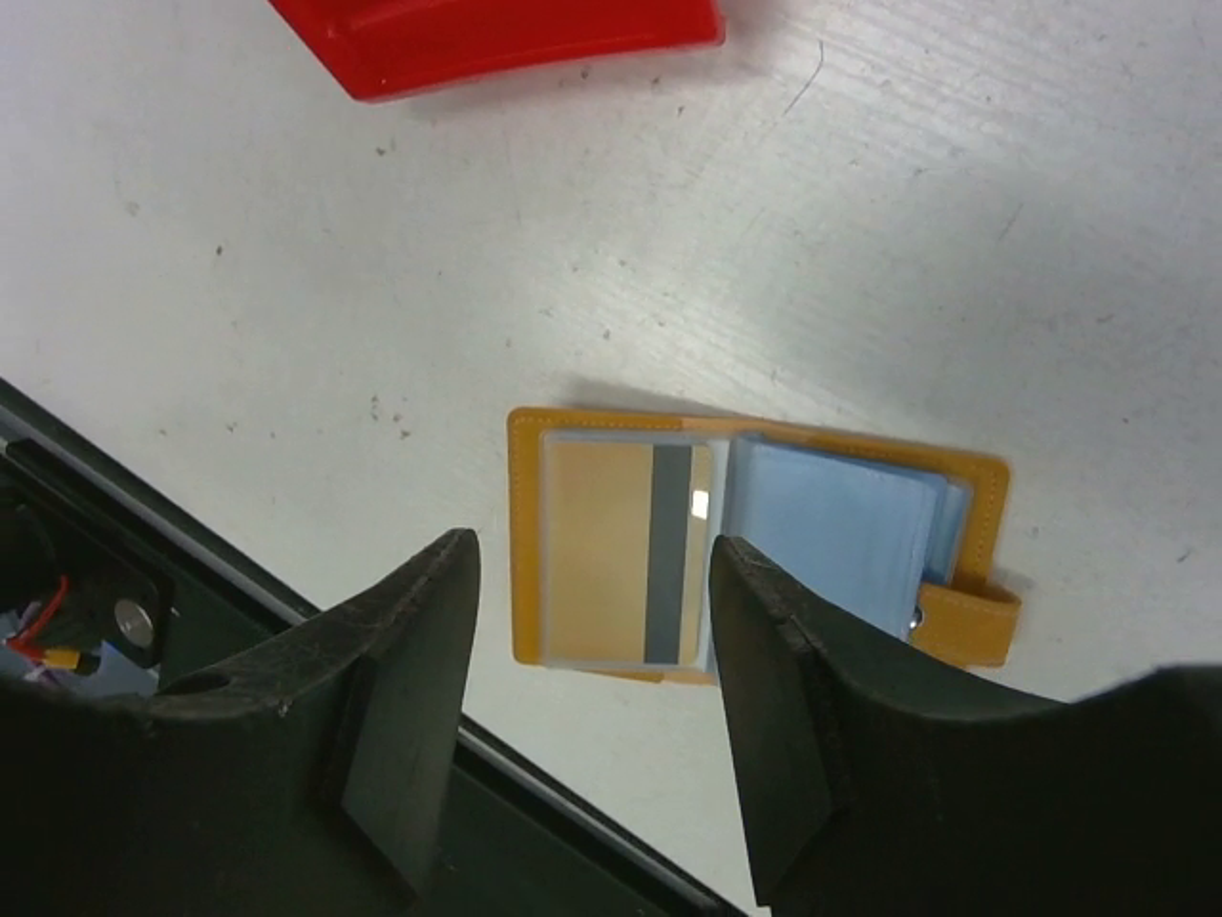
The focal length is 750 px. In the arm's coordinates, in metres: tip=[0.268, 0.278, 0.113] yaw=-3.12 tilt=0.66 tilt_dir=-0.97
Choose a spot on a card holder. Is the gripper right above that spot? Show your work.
Card holder: pixel (969, 616)
Going straight down, the gripper lands at: (734, 410)
Error right in the picture ≈ 0.078 m
Error up in the picture ≈ -0.050 m
Picture right, in the arm's axes = (cos(yaw), sin(yaw)) = (cos(-3.12), sin(-3.12)) = (-1.000, -0.022)
Picture up, in the arm's axes = (-sin(yaw), cos(yaw)) = (0.022, -1.000)
Move = error right × picture right + error up × picture up = 0.078 × (-1.000, -0.022) + (-0.050) × (0.022, -1.000) = (-0.079, 0.048) m
New position = tip + move = (0.268, 0.278) + (-0.079, 0.048) = (0.189, 0.326) m
Length of the move = √((-0.079)² + 0.048²) = 0.092 m
Lined up (within 0.02 m)? 0.092 ≥ 0.02, so no
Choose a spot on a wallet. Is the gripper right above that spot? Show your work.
Wallet: pixel (884, 526)
Going straight down, the gripper lands at: (734, 410)
Error right in the picture ≈ 0.051 m
Error up in the picture ≈ -0.025 m
Picture right, in the arm's axes = (cos(yaw), sin(yaw)) = (cos(-3.12), sin(-3.12)) = (-1.000, -0.022)
Picture up, in the arm's axes = (-sin(yaw), cos(yaw)) = (0.022, -1.000)
Move = error right × picture right + error up × picture up = 0.051 × (-1.000, -0.022) + (-0.025) × (0.022, -1.000) = (-0.052, 0.024) m
New position = tip + move = (0.268, 0.278) + (-0.052, 0.024) = (0.216, 0.302) m
Length of the move = √((-0.052)² + 0.024²) = 0.057 m
Lined up (within 0.02 m)? 0.057 ≥ 0.02, so no
